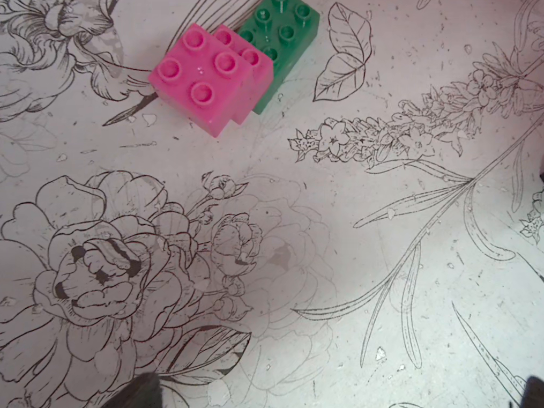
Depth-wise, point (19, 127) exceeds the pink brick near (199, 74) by 6 centimeters.
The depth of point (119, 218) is 21 centimeters.
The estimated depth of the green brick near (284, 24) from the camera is 20 centimeters.
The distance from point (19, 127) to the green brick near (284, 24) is 15 centimeters.
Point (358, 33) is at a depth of 23 centimeters.
